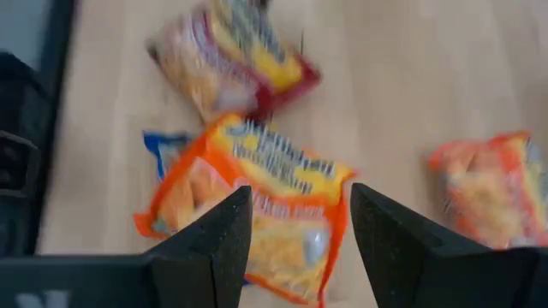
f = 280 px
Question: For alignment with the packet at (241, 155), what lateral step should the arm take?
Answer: left 34 mm

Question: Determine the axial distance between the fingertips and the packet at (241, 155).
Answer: 85 mm

